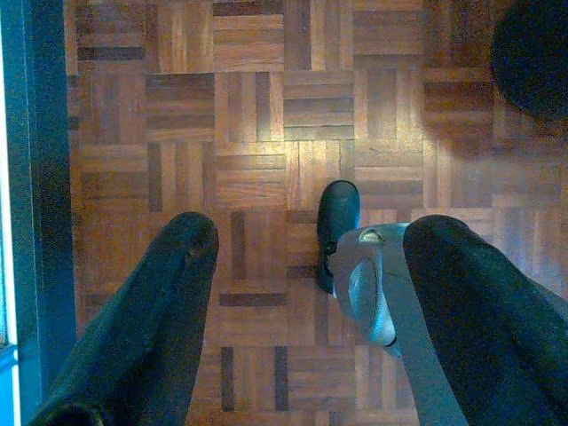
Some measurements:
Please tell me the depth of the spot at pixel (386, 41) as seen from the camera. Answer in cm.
about 63.2 centimetres

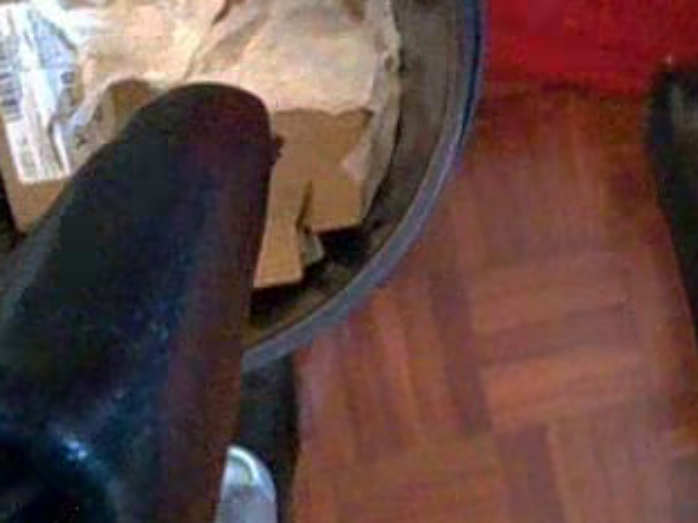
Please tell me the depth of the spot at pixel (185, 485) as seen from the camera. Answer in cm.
about 6.9 centimetres

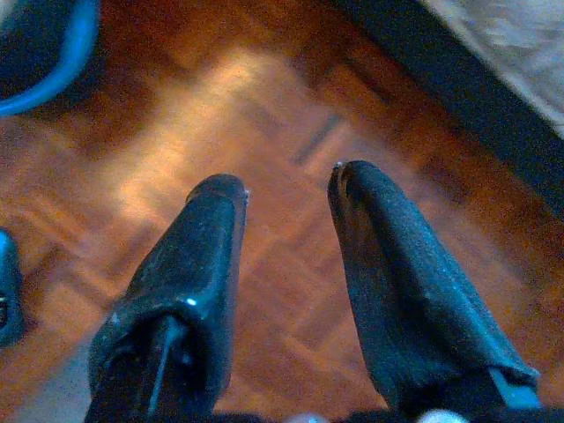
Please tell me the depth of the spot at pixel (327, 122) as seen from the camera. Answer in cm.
about 66.7 centimetres

